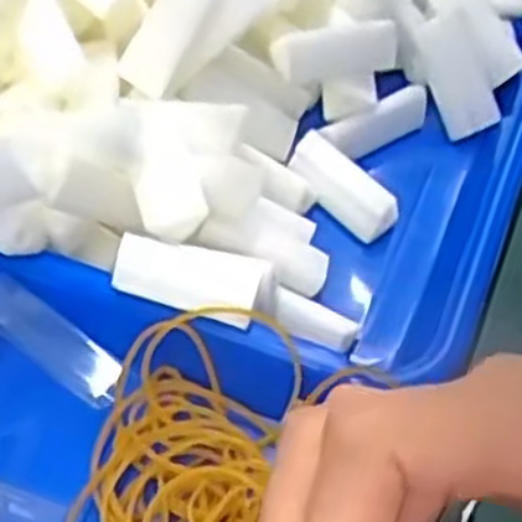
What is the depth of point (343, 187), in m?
0.354
